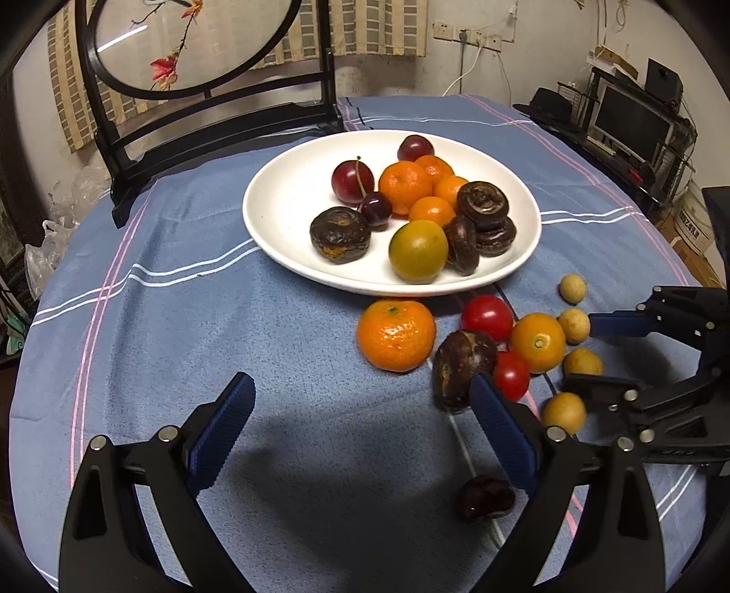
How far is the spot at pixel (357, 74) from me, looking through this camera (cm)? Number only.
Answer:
80
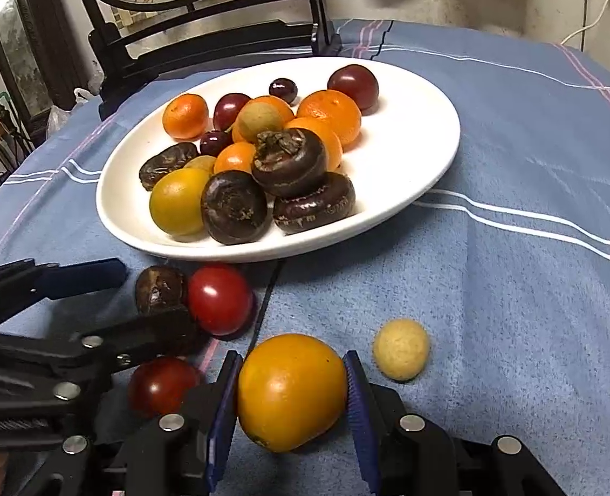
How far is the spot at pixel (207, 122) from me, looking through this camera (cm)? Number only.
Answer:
27
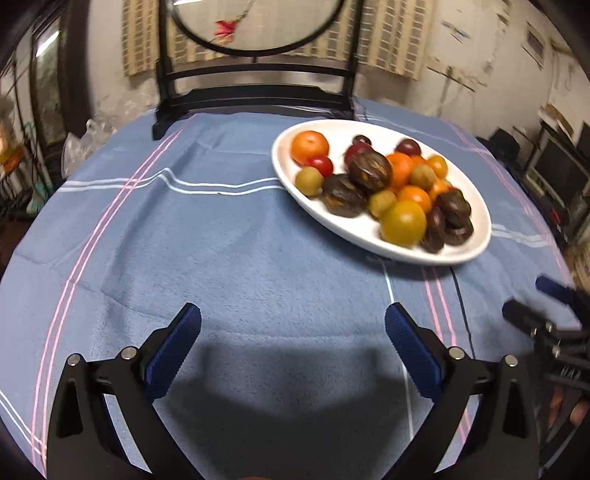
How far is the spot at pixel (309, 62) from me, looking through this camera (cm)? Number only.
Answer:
78
